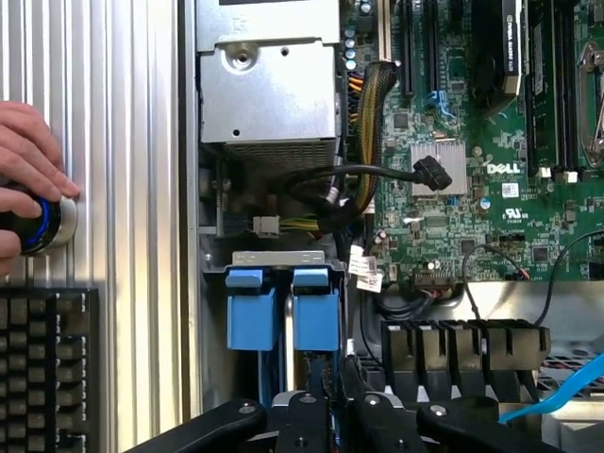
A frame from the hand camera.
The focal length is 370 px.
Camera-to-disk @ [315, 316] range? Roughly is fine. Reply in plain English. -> It's about 18 centimetres away.
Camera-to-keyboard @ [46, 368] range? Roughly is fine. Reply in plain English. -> Somewhere near 31 centimetres.
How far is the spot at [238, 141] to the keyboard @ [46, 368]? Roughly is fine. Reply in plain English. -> Approximately 28 centimetres.
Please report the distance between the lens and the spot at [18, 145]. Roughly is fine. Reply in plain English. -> Roughly 30 centimetres from the viewpoint.
